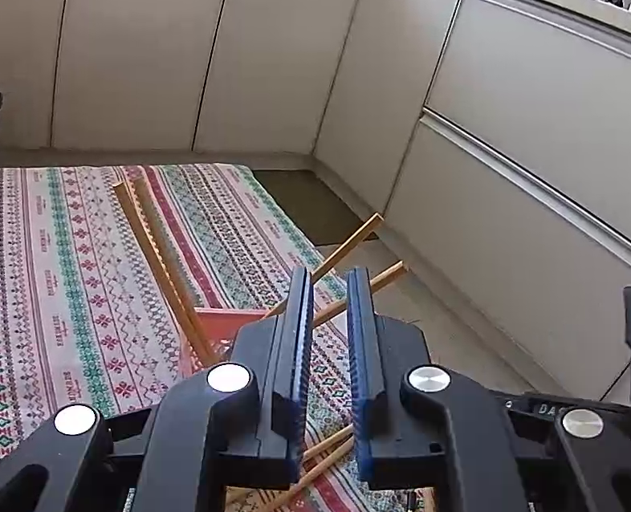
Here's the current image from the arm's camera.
Query: At what distance from the camera does the point at (462, 147) appear?
Options: 104.5 cm | 48.2 cm
Result: 104.5 cm
Query: How far away does the point at (551, 60) sit from the point where this was shot?
Options: 82.0 cm | 134.9 cm
Result: 82.0 cm
Query: Is the point at (629, 44) less than 100 cm from the camera?
Options: No | Yes
Result: Yes
Query: From this vantage point, how far off is the point at (240, 103)?
Options: 46.4 cm | 77.9 cm | 130.7 cm | 27.6 cm
Result: 130.7 cm
